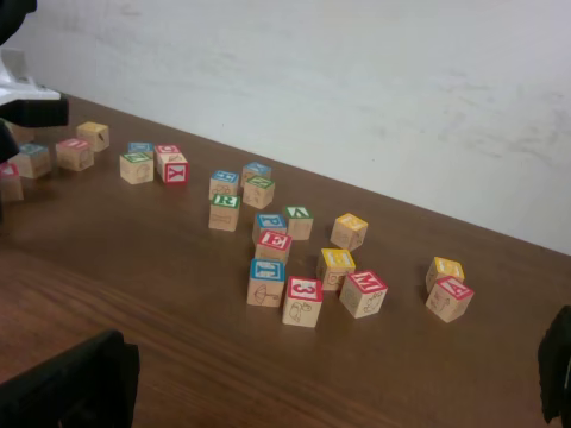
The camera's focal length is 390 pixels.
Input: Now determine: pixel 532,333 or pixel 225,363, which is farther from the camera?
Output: Looks like pixel 532,333.
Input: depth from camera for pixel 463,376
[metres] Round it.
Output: About 0.32m from the camera.
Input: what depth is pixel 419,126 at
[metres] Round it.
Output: Depth: 0.55m.
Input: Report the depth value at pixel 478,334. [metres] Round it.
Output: The camera is 0.37m from pixel 478,334.
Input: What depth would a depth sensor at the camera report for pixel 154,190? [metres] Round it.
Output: Pixel 154,190 sits about 0.51m away.
